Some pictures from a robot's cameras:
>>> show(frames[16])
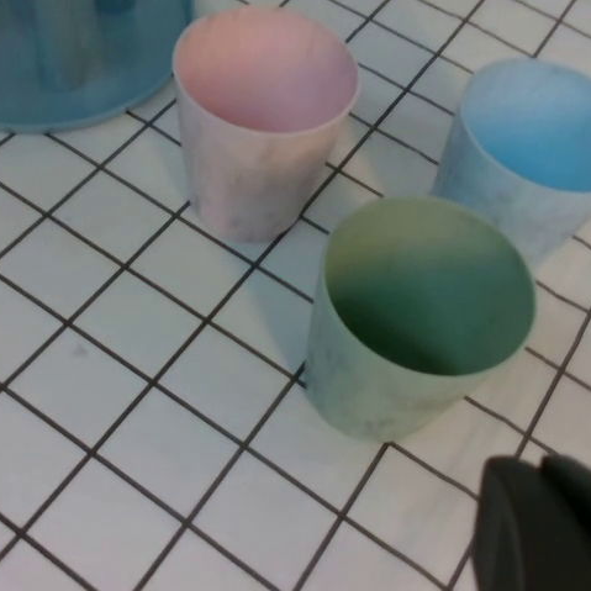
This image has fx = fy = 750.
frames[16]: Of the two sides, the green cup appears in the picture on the right.
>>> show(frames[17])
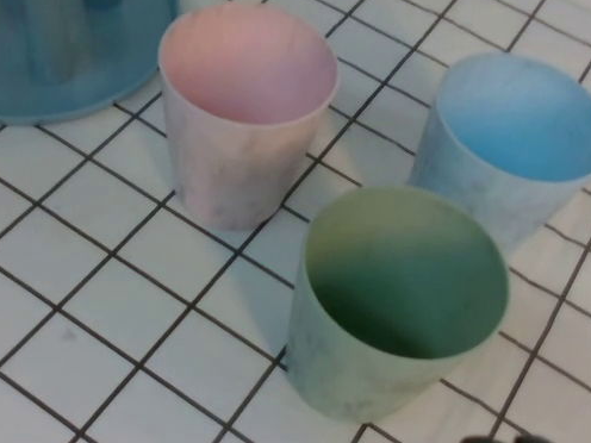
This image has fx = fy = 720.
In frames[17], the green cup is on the right.
